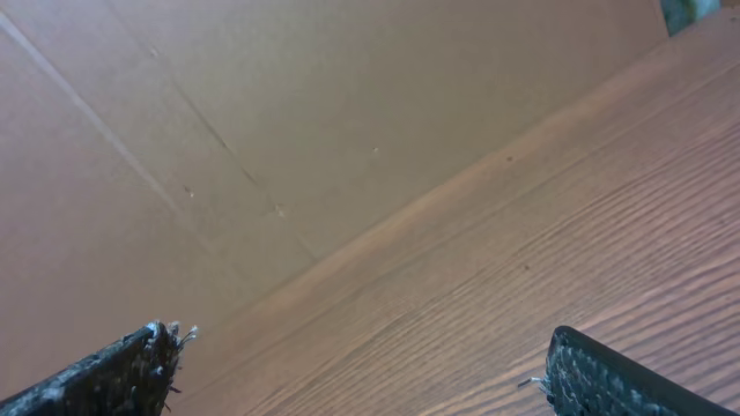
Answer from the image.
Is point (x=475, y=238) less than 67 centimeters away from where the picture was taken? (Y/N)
Y
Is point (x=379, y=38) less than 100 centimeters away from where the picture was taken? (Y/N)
Y
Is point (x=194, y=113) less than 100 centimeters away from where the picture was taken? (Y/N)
Y
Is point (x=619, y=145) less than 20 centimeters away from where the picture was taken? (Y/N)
N
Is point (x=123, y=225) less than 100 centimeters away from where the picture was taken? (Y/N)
Y
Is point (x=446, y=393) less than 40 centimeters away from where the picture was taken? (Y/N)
Y
